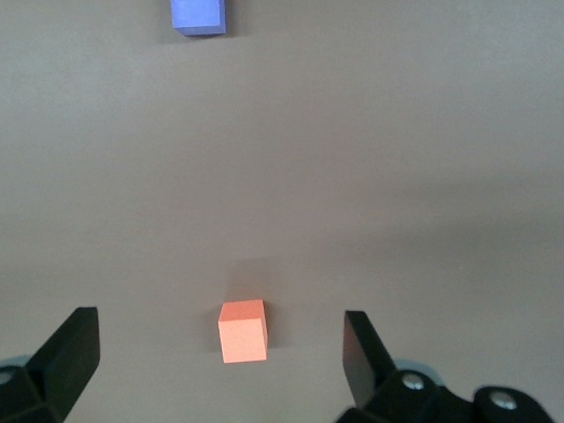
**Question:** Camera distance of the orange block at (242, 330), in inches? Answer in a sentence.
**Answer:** Along the camera's viewing axis, the orange block at (242, 330) is 22.7 in out.

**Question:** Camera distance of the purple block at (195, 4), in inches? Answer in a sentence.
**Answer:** Along the camera's viewing axis, the purple block at (195, 4) is 20.0 in out.

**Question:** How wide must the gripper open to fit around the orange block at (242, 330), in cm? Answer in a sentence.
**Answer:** The breadth of the orange block at (242, 330) is about 6.8 cm.

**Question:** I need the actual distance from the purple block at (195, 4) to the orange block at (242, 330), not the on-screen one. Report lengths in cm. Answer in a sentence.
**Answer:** The estimated distance from the orange block at (242, 330) to the purple block at (195, 4) is 43.6 cm.

